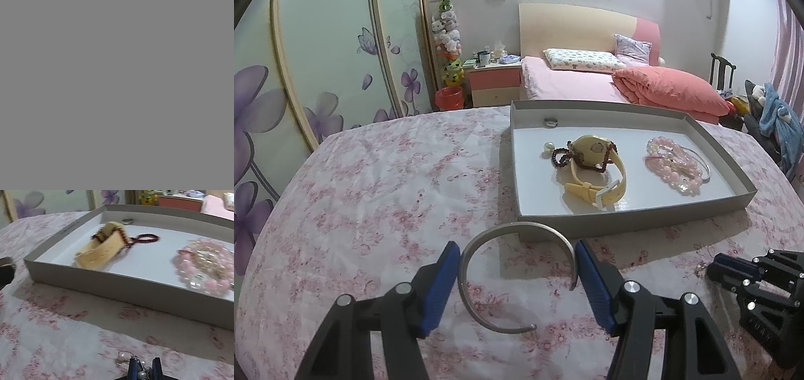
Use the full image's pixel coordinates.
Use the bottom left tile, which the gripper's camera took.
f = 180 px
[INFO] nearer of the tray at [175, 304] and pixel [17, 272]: tray at [175, 304]
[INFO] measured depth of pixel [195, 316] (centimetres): 14
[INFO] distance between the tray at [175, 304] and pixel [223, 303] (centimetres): 4
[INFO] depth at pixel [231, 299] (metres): 0.16
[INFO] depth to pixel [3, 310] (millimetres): 195
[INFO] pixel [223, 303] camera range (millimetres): 116
